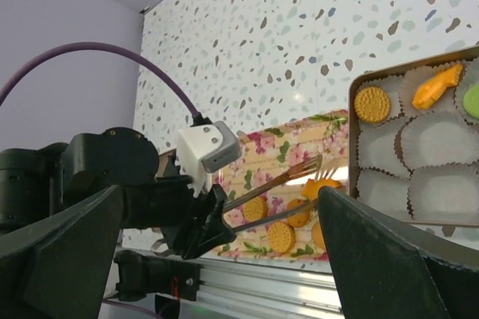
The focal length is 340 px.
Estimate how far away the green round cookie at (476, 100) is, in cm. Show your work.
Actual size ≈ 3.7 cm
Edge pixels: (476, 85), (476, 118)
Apparent size = 118 - 85 = 33 px
Distance = focal length * actual size / apparent size = 340 * 3.7 / 33 = 38.1 cm
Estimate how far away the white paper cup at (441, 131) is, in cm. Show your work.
Actual size ≈ 6.1 cm
Edge pixels: (439, 111), (445, 164)
Apparent size = sqrt((445 - 439)^2 + (164 - 111)^2) = 53 px
Distance = focal length * actual size / apparent size = 340 * 6.1 / 53 = 39.1 cm
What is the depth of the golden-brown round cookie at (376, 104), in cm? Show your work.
Actual size ≈ 4.6 cm
Edge pixels: (354, 104), (390, 104)
Apparent size = 390 - 354 = 36 px
Distance = focal length * actual size / apparent size = 340 * 4.6 / 36 = 43.4 cm
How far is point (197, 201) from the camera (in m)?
0.353
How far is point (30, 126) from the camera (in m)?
0.837
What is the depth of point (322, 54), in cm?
54.4
